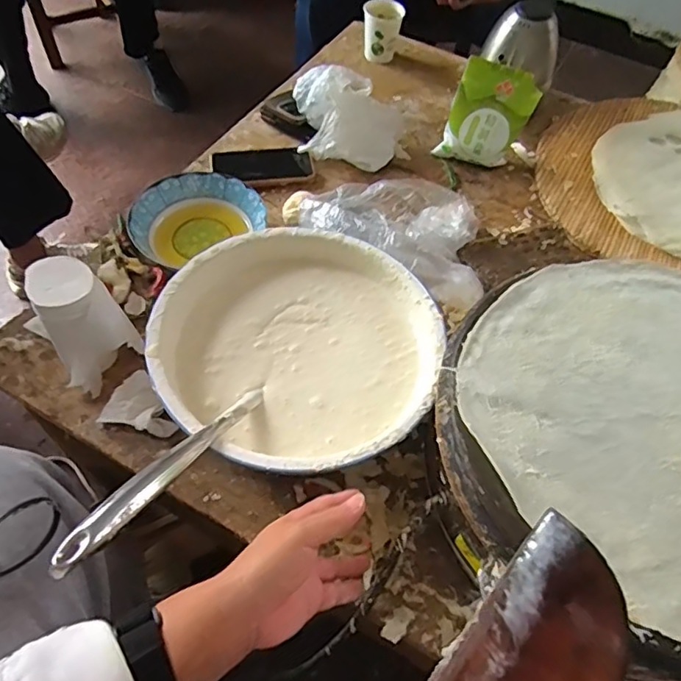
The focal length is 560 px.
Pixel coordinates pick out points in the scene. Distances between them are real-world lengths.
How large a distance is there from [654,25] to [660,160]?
1.408 m

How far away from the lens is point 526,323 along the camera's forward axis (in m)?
0.529

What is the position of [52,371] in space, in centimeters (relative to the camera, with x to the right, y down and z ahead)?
(-32.1, 3.5, 62.8)

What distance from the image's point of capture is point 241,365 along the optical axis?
0.581 metres

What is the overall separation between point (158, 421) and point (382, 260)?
0.975ft

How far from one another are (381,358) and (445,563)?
0.211 m

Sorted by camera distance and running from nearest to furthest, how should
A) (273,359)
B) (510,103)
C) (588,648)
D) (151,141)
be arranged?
(588,648) → (273,359) → (510,103) → (151,141)

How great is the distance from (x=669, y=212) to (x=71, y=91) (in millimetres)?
1580

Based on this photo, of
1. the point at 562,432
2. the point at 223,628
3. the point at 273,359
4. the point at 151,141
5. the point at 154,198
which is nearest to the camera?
the point at 223,628

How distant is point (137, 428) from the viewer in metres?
0.590

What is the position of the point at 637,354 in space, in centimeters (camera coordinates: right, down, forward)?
(26.9, 1.2, 50.8)

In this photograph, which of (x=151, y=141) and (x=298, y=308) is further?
(x=151, y=141)

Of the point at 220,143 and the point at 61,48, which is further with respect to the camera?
the point at 61,48

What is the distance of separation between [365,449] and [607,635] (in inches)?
9.42

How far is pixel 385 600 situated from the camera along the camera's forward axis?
0.518 metres

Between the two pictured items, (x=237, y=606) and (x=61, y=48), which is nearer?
(x=237, y=606)

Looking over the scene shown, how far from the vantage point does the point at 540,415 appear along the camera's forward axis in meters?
0.470

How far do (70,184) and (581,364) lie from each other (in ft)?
4.501

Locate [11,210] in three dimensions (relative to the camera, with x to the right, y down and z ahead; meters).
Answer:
(-0.606, -0.239, 1.035)

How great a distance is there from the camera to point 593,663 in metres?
0.290

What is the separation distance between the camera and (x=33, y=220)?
1.091m

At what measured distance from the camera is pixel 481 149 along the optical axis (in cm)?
85.8

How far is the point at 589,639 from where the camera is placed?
11.58 inches
